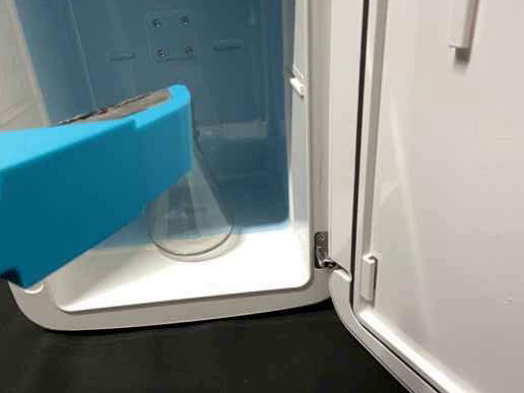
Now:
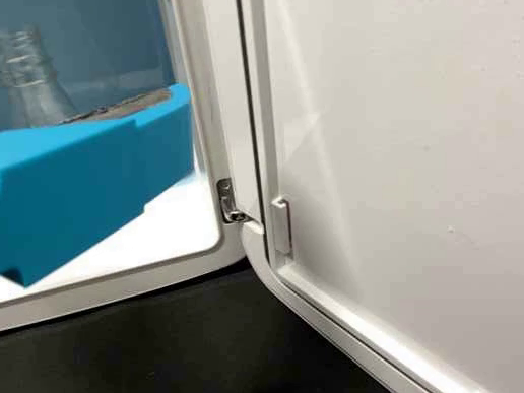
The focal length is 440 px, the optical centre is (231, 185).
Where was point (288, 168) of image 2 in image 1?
[381, 230]
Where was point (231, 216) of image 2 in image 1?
[323, 263]
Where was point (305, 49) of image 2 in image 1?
[407, 144]
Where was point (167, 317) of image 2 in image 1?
[257, 339]
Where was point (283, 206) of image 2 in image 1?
[372, 262]
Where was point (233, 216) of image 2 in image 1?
[325, 263]
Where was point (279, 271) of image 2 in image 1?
[360, 315]
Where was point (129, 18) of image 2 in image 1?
[248, 88]
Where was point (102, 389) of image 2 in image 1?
[203, 387]
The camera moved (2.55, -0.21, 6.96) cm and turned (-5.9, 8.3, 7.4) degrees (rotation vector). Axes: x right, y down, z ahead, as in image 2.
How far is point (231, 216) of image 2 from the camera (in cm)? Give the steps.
Match in image 1: (323, 263)
Lens distortion: small
Without the rotation = (323, 263) rotated by (5.9, -8.3, -7.4) degrees = (263, 208)
Disparity in x = 263 - 231 = 32 px
Pixels from centre = 263 - 231 = 32 px
Depth = (focal length · move right - pixels from centre · move ahead) / disparity = (440 · 2.55 - 32 · 6.96) / 32 = (1122 - 222.72) / 32 = 899.28 / 32 = 28.1 cm
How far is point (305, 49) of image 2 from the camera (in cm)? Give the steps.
Match in image 1: (407, 144)
Lens distortion: small
Without the rotation = (407, 144) rotated by (5.9, -8.3, -7.4) degrees = (330, 83)
Disparity in y = 83 - 49 = 34 px
Pixels from centre = 83 - 185 = -102 px
Depth = (focal length · move down - pixels from centre · move ahead) / disparity = (440 · (-0.21) - (-102) · 6.96) / 34 = (-92.4 - (-709.92)) / 34 = 617.52 / 34 = 18.2 cm
